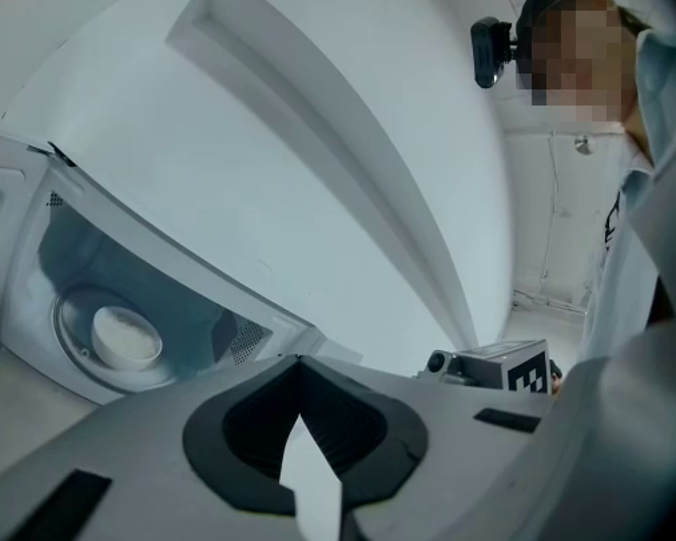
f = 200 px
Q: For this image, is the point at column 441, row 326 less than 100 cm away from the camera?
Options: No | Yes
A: No
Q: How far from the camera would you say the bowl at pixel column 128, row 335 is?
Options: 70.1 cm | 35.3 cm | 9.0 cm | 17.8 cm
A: 17.8 cm
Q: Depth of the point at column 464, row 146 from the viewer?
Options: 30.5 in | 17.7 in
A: 30.5 in
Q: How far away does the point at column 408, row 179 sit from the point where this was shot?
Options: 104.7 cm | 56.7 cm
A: 56.7 cm
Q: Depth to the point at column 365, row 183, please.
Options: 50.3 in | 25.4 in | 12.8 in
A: 25.4 in
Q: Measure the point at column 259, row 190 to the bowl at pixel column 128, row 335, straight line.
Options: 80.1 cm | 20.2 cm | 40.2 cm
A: 40.2 cm
